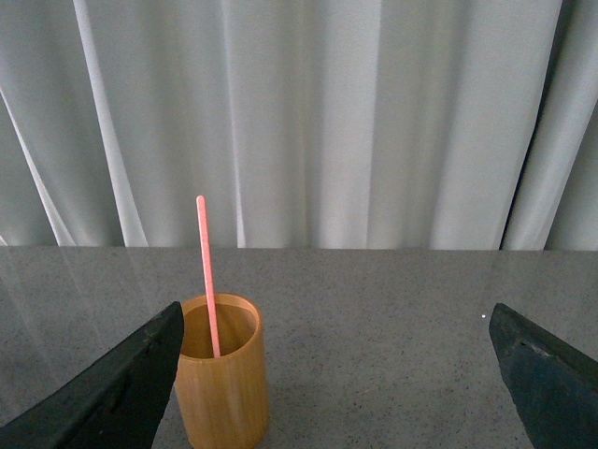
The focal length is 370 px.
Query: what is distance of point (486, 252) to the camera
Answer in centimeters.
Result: 63.4
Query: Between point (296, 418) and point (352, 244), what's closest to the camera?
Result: point (296, 418)
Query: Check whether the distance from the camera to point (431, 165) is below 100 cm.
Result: yes
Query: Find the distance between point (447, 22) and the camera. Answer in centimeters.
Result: 48.6
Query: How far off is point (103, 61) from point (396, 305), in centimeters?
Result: 51.5
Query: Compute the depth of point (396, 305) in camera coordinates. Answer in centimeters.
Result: 52.1
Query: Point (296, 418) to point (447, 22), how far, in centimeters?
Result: 51.7
